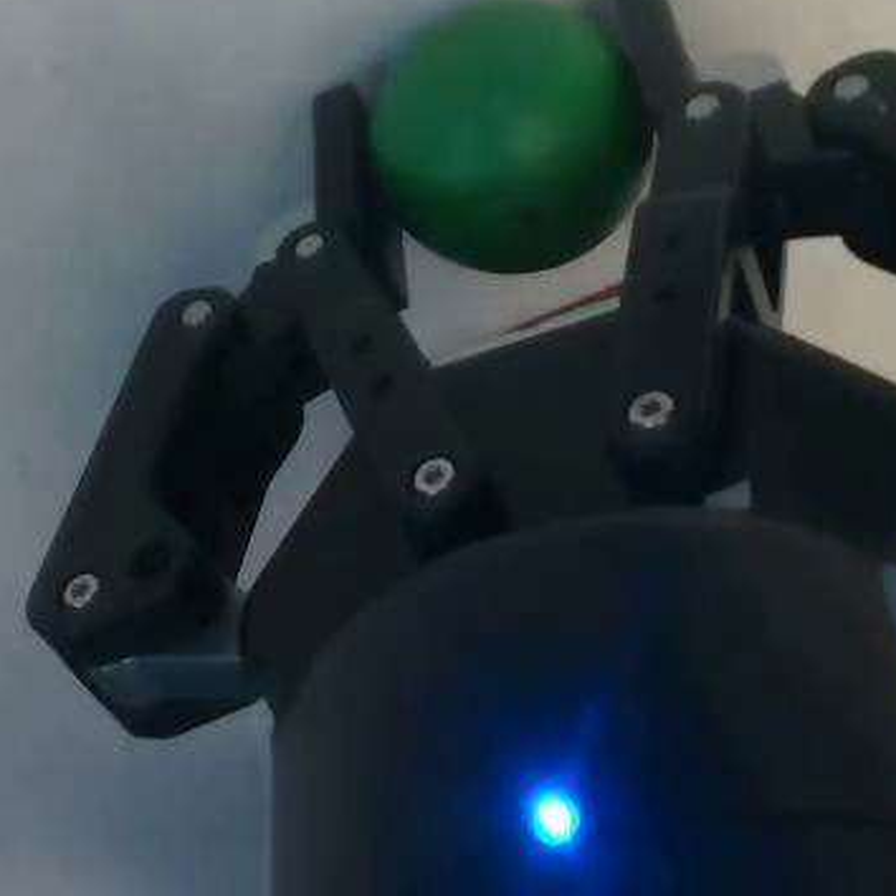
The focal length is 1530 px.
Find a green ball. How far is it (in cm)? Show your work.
Pixel: (510, 130)
Edges: (461, 5), (558, 266)
Size in the image = sqrt((558 - 461)^2 + (266 - 5)^2) = 278 px
Real size ≈ 4.5 cm
Distance from the camera = focal length * real size / size in the image = 1530 * 4.5 / 278 = 24.8 cm
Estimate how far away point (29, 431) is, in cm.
30.9
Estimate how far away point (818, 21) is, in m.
0.263
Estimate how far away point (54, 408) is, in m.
0.306
